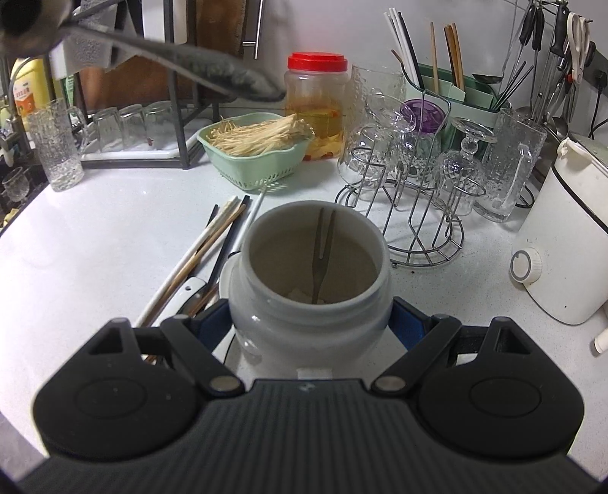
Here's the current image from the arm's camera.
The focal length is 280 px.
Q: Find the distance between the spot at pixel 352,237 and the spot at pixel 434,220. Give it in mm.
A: Around 255 mm, point to point.
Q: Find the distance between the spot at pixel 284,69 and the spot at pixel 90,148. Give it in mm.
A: Around 404 mm, point to point.
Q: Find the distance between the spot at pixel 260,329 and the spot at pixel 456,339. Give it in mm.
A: Around 68 mm, point to point.
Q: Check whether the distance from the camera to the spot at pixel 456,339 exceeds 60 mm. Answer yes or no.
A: yes
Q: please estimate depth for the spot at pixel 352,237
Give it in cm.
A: About 13.1 cm from the camera.
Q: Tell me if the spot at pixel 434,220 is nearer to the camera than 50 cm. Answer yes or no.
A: yes
